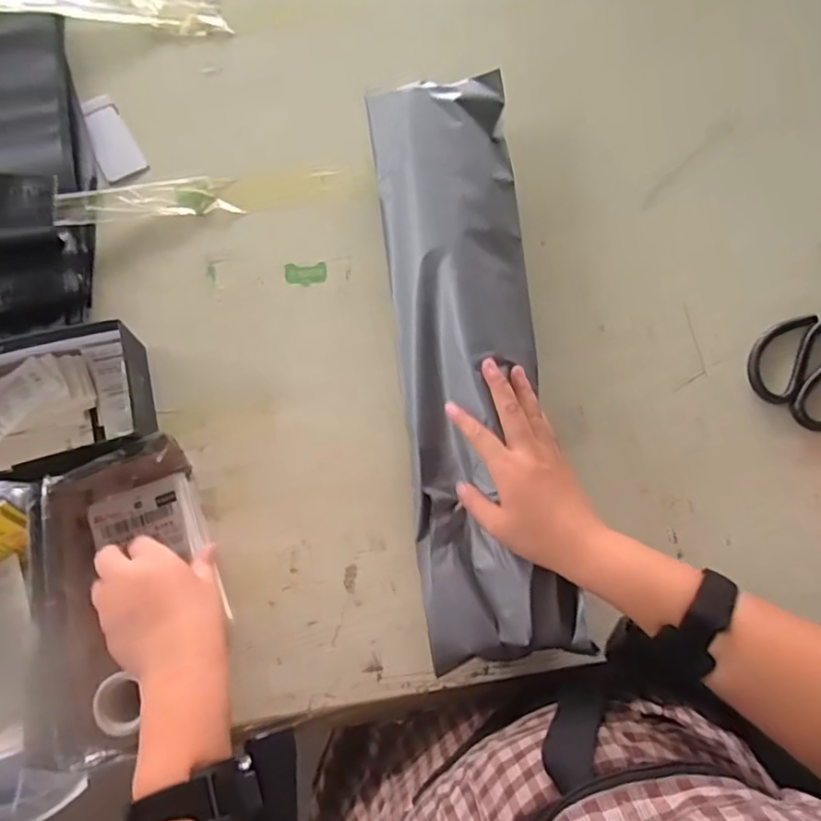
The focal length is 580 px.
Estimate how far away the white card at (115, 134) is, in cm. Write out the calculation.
Opposite edges: (91, 99), (129, 180)
True size ≈ 9.4 cm
Apparent size = √((129 - 91)² + (180 - 99)²) = 89 px
Distance = focal length · true size / apparent size = 580 · 9.4 / 89 = 61.3 cm
